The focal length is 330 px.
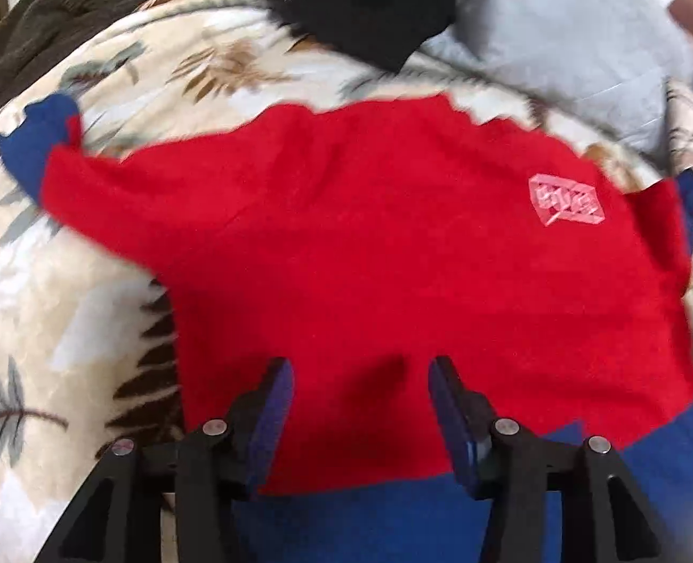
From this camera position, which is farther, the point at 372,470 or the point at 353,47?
the point at 353,47

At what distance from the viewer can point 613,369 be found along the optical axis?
0.16m

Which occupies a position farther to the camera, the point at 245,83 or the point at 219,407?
the point at 245,83

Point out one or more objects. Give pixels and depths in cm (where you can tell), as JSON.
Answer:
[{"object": "leaf-patterned blanket", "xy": [56, 303]}, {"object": "red sweatshirt", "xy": [377, 250], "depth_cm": 16.2}, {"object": "pale chest logo", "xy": [566, 199], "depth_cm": 23.4}, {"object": "blue hem", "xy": [377, 527], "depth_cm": 10.3}, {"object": "pale grey pillow", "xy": [563, 37], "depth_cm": 26.9}]

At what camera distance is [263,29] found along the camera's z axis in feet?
1.04

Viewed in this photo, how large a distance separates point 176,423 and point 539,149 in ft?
1.06

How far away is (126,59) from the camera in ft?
0.83

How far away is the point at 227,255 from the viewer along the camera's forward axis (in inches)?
5.31

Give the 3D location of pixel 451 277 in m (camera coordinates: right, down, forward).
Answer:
(0.056, -0.002, 0.168)

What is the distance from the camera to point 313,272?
0.14 meters

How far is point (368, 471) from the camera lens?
11.6 centimetres

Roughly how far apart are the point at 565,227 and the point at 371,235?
0.17 meters

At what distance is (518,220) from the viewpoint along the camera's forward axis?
0.21m

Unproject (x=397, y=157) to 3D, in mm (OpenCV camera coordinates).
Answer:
(33, -81, 204)

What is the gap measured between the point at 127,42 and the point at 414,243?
43.0cm

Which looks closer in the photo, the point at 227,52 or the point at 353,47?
the point at 227,52

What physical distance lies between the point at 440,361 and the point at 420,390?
0.03m

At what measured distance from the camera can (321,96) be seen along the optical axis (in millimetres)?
259
